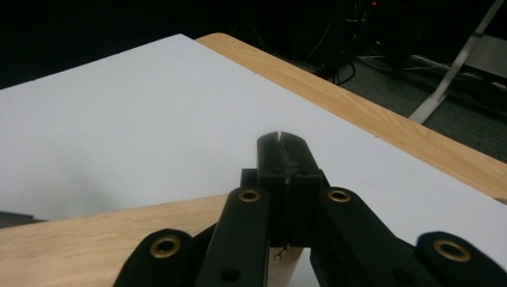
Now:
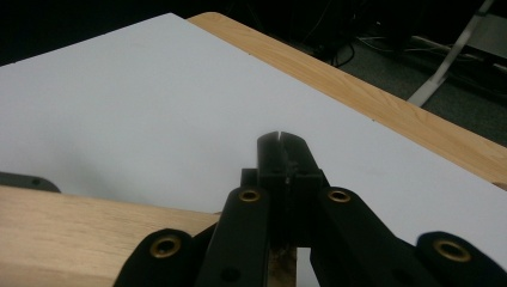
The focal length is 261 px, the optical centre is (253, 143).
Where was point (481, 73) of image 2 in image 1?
[480, 91]
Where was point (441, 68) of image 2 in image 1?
[441, 86]
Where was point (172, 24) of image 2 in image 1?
[181, 44]
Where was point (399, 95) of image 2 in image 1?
[401, 112]
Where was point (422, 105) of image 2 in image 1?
[423, 123]
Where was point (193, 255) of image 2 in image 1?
on the gripper
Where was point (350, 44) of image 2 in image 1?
[351, 63]
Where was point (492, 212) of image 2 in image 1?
[495, 227]
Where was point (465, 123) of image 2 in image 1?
[467, 140]
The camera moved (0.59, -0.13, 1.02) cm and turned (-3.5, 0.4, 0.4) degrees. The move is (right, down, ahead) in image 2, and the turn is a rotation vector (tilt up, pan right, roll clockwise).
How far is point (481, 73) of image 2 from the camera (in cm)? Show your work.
In image 1: (480, 91)
Lens distortion: small
Corrected for the turn = (480, 91) rotated by (3.5, -0.4, -0.4) degrees = (480, 73)
Disparity in x = 480 - 481 = -1 px, too small to triangulate
Depth by eye ~ 149.7 cm
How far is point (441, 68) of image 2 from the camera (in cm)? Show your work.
In image 1: (441, 86)
Lens distortion: small
Corrected for the turn = (441, 86) rotated by (3.5, -0.4, -0.4) degrees = (441, 68)
Disparity in x = 441 - 441 = 0 px, too small to triangulate
Depth by eye ~ 136.1 cm
